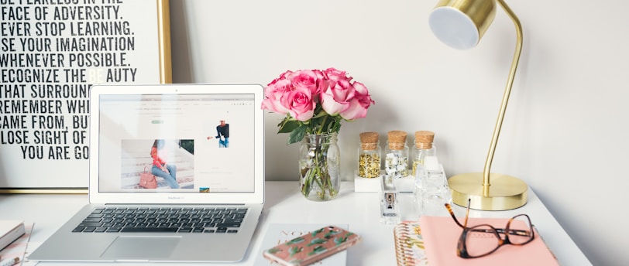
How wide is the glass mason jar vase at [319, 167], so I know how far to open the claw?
About 0.08 m, judging by the image.

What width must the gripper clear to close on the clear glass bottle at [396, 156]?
About 0.05 m across.

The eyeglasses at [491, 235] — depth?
The depth is 1.10 m.

